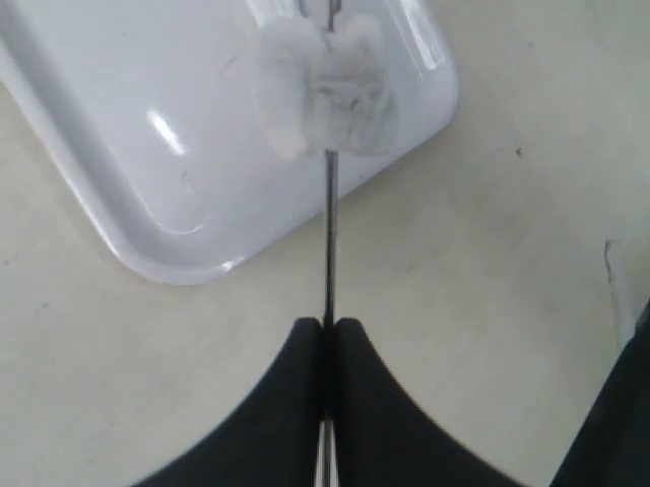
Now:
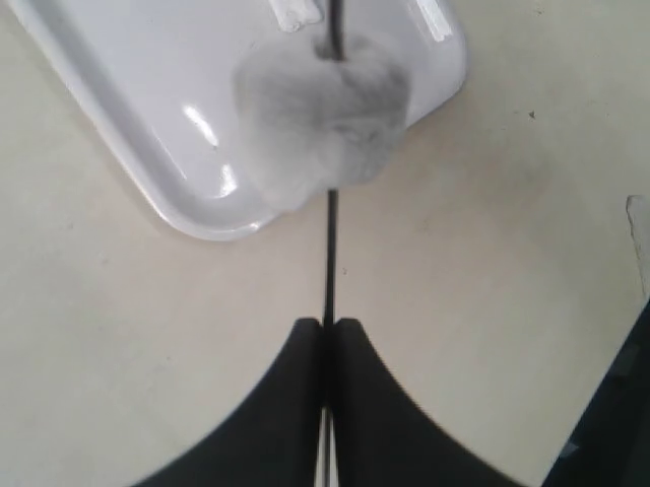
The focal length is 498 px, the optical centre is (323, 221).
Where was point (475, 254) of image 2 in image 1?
[459, 299]
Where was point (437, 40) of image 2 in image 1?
[428, 67]
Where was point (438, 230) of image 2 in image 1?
[421, 273]
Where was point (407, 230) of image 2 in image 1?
[390, 273]
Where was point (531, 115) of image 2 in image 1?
[518, 152]
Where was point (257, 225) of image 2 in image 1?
[229, 265]
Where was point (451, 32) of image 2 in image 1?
[444, 61]
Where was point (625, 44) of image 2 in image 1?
[608, 86]
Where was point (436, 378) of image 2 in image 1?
hidden
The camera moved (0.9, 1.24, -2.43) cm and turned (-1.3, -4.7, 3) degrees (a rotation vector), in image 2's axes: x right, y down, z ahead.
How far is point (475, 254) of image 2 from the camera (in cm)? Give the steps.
In image 1: (459, 299)
Lens distortion: small
Corrected for the turn = (459, 299) rotated by (1.3, 4.7, -3) degrees = (507, 281)
Shift in x = 507 - 475 = 32 px
Pixels from centre = 507 - 323 = 184 px
Depth = (focal length × move right - pixels from centre × move ahead) / shift = (498 × 0.9 - 184 × (-2.43)) / 32 = (448.2 - (-447.12)) / 32 = 895.32 / 32 = 28.0 cm
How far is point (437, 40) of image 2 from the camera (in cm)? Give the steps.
In image 1: (428, 67)
Lens distortion: small
Corrected for the turn = (428, 67) rotated by (1.3, 4.7, -3) degrees = (464, 45)
Shift in x = 464 - 437 = 27 px
Pixels from centre = 464 - 323 = 141 px
Depth = (focal length × move right - pixels from centre × move ahead) / shift = (498 × 0.9 - 141 × (-2.43)) / 27 = (448.2 - (-342.63)) / 27 = 790.83 / 27 = 29.3 cm
